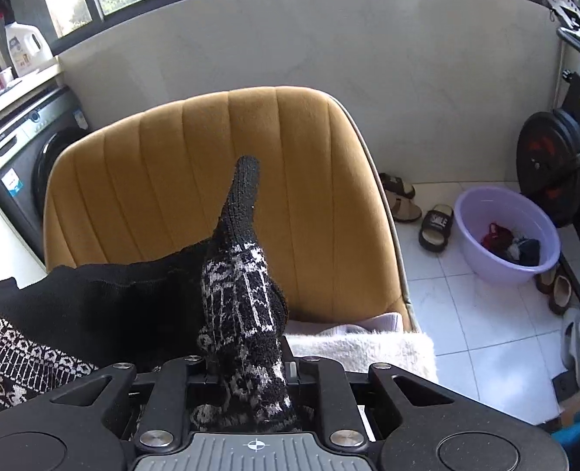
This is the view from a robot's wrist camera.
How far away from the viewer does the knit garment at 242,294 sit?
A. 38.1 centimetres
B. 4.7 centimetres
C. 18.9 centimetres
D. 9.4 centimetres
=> D
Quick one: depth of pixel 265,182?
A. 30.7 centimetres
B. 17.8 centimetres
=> A
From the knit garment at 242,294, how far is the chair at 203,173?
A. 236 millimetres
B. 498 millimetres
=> A
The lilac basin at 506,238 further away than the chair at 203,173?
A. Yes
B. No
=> A
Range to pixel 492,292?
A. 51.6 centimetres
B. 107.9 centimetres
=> B
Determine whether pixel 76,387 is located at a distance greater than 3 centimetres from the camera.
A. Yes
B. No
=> A
